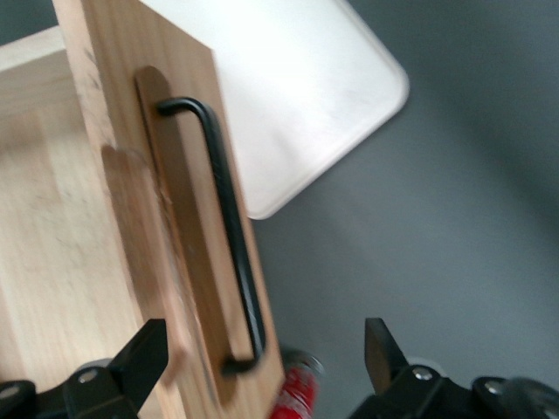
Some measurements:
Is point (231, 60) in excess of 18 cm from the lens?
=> Yes.
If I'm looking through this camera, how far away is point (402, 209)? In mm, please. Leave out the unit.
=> 418
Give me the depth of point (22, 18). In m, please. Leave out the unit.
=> 0.515
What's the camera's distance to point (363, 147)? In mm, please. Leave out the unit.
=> 416
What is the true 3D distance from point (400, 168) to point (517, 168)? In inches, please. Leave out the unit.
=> 5.0
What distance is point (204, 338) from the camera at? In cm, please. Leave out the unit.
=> 18.8
